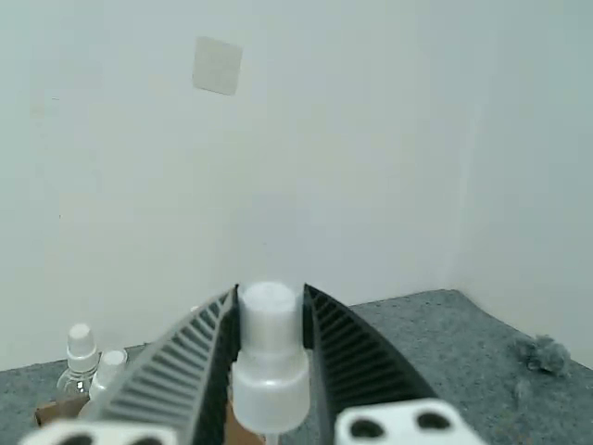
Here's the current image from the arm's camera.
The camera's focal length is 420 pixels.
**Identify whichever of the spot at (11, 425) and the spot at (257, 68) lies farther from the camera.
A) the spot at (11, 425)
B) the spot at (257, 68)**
B

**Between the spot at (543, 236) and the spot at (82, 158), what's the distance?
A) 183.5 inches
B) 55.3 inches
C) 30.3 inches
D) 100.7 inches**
C

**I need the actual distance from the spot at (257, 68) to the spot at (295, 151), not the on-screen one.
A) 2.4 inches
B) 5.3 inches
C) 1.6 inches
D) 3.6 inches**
B

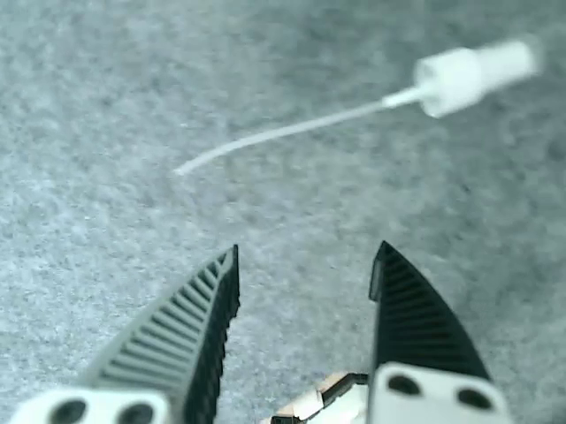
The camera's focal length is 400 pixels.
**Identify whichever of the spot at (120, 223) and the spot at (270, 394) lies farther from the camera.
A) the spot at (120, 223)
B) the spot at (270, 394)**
B

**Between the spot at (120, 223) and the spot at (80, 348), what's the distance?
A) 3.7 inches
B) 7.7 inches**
A

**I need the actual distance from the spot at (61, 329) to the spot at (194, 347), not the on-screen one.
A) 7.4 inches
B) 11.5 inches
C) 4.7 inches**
A

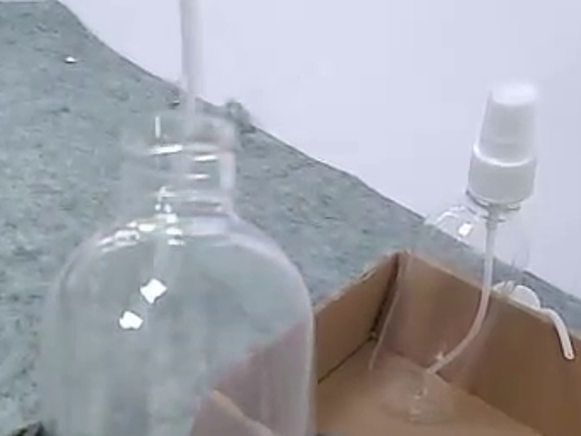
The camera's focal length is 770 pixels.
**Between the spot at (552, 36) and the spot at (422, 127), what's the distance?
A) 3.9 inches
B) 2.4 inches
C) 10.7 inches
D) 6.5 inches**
A

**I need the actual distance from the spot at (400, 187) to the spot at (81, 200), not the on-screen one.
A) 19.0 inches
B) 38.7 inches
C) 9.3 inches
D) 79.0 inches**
C

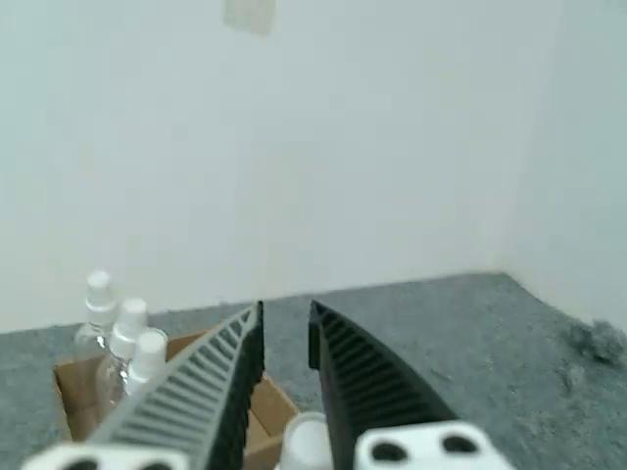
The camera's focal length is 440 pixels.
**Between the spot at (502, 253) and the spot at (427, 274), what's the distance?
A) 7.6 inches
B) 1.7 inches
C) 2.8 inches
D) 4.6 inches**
A

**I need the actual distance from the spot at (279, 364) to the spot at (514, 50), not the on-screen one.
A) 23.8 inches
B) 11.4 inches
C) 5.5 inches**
A

